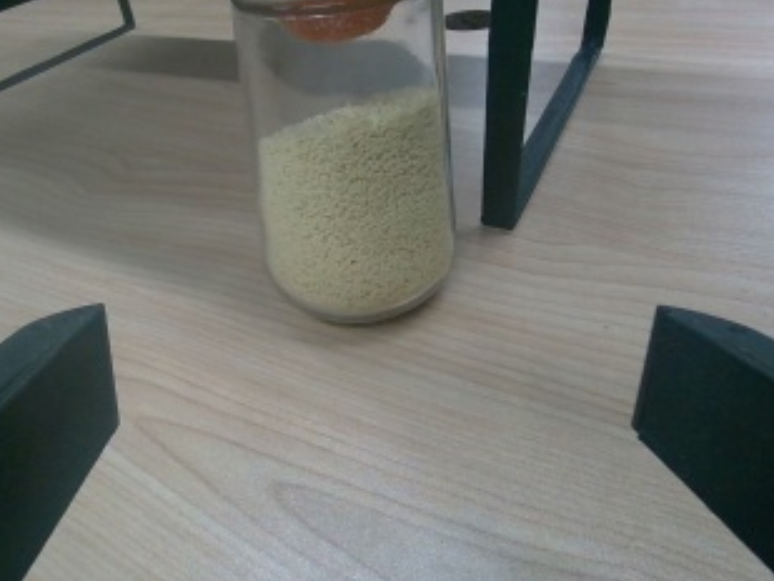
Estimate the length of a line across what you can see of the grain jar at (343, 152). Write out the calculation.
Physical size ≈ 5.4 cm
Edges: (257, 157), (450, 147)
Size in the image = √((450 − 257)² + (157 − 147)²) = 193 px
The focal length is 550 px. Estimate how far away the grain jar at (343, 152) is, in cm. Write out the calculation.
Depth = focal length × physical size ÷ size in the image = 550 × 5.4 ÷ 193 = 15.4 cm
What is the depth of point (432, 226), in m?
0.16
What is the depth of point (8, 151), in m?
0.32
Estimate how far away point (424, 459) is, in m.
0.14
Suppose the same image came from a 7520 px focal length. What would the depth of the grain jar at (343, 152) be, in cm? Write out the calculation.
Depth = focal length × physical size ÷ size in the image = 7520 × 5.4 ÷ 193 = 210.4 cm
